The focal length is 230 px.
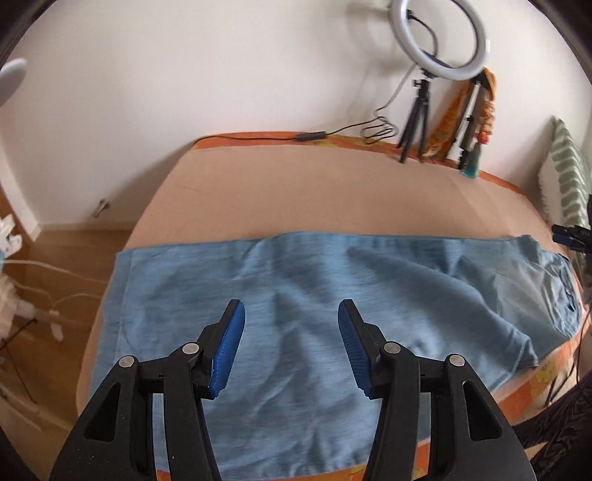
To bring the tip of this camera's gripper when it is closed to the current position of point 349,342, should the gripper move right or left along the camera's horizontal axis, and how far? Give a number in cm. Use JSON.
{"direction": "right", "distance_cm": 2.7}

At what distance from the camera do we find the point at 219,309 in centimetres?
19.9

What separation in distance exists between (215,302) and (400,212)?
0.287 metres

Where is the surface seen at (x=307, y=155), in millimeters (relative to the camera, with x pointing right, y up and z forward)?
(32, 176, 421)

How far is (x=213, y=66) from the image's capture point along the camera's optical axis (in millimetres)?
369

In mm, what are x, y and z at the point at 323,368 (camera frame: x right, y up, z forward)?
(27, -101, 165)

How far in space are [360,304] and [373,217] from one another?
14.9cm

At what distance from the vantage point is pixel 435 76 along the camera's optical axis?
0.998 feet

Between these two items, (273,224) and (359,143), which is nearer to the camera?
(273,224)

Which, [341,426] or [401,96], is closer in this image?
[341,426]

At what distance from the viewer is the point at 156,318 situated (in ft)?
0.617

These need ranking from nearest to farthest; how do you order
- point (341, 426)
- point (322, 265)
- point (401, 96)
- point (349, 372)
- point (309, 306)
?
point (341, 426), point (349, 372), point (309, 306), point (322, 265), point (401, 96)

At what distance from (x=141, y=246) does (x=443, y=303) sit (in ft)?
1.245

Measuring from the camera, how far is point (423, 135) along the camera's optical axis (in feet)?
1.365

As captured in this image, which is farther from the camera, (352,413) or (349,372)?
(349,372)

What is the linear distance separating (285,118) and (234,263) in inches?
16.15

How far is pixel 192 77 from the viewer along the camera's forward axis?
38.0cm

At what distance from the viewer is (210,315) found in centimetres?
19.5

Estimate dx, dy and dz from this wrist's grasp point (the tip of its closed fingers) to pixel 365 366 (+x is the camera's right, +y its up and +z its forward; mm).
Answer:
(28, -10, -58)

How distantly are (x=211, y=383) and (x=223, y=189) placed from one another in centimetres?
31.5

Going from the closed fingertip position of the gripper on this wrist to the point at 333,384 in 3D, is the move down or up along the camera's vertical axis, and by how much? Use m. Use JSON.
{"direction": "down", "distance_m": 0.077}

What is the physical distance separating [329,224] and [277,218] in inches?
2.66

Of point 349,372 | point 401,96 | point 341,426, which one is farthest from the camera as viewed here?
point 401,96

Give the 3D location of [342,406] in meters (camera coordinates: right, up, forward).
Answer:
(0.041, -0.127, 0.143)

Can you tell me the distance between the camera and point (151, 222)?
286 millimetres

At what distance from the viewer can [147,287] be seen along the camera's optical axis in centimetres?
20.8

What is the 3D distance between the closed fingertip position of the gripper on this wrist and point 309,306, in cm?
7.9
